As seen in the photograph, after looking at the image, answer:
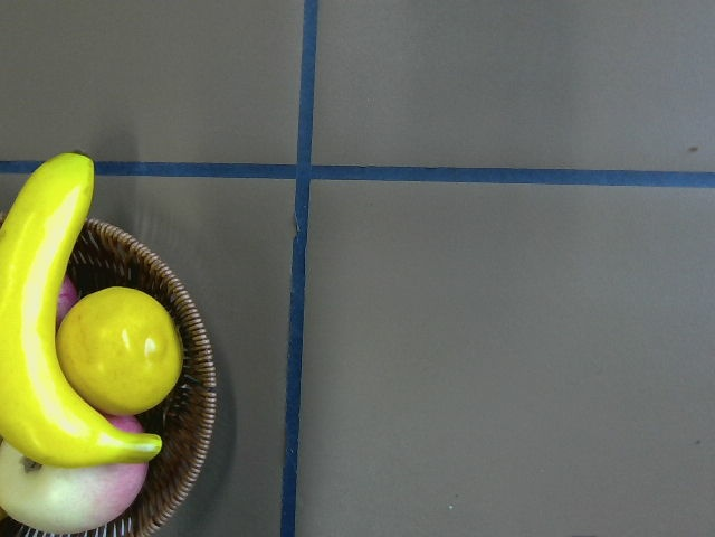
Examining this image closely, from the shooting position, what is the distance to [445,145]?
1.164ft

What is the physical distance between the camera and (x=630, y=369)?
1.122ft

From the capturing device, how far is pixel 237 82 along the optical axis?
370 mm

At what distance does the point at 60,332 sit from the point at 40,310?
0.022m

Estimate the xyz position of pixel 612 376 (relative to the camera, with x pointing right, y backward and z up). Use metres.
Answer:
(0.169, -0.343, -0.073)

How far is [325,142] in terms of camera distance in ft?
1.191

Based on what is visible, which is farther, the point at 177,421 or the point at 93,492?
the point at 177,421

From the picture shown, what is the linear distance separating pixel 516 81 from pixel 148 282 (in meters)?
0.285

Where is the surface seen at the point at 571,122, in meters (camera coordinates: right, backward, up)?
(0.143, -0.347, 0.097)

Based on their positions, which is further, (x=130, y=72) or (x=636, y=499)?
(x=130, y=72)

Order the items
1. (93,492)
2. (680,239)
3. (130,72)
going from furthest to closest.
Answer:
(130,72), (680,239), (93,492)

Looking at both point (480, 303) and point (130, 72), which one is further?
point (130, 72)

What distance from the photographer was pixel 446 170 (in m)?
0.355

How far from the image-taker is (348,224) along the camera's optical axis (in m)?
0.361

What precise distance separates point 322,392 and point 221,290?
0.332 feet

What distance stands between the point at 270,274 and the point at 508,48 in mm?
226

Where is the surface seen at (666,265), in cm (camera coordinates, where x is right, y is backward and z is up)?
(20.3, -34.0, 0.1)

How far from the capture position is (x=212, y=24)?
0.373 metres

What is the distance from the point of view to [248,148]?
368 mm

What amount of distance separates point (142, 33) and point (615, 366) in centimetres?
40.7

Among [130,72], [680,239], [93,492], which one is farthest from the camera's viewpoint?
[130,72]

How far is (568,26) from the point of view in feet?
1.143

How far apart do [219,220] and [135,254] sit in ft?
0.206
